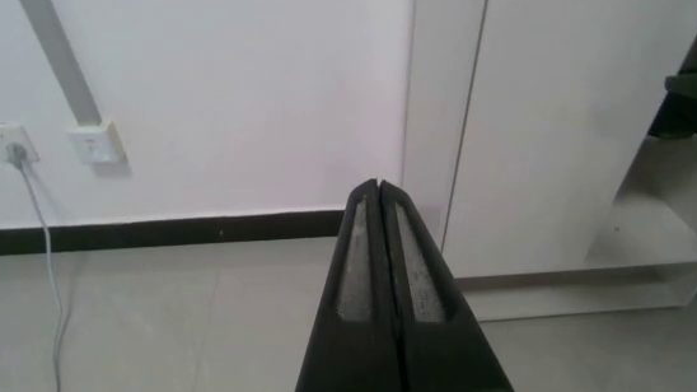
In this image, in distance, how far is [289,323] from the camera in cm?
67.6

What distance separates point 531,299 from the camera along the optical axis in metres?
0.70

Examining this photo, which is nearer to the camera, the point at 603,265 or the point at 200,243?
the point at 603,265

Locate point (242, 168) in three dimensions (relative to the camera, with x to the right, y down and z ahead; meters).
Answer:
(-0.184, -0.047, 0.718)

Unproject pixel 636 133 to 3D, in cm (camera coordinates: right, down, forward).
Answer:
(32.9, -7.2, 47.5)

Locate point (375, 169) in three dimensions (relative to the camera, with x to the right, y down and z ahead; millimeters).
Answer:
(48, -46, 743)

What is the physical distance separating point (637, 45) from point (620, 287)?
0.48 meters

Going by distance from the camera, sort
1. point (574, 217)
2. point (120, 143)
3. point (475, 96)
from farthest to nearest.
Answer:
point (120, 143) → point (574, 217) → point (475, 96)

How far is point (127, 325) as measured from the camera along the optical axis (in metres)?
0.67

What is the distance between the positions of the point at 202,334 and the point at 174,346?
0.04m

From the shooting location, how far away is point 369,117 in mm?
687

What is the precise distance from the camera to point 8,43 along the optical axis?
22.52 inches

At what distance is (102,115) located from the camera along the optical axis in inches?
25.19

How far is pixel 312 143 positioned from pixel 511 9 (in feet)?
1.30

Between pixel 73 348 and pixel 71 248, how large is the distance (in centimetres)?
20.8

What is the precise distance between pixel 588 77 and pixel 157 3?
53.9 centimetres

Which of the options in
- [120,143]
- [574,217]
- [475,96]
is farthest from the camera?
[120,143]

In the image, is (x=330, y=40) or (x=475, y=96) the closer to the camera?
(x=475, y=96)

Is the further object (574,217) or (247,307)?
(247,307)

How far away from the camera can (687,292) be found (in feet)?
2.32

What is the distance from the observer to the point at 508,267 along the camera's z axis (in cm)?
59.7

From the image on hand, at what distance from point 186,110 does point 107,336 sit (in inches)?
15.25

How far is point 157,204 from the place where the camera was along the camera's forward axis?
29.17 inches
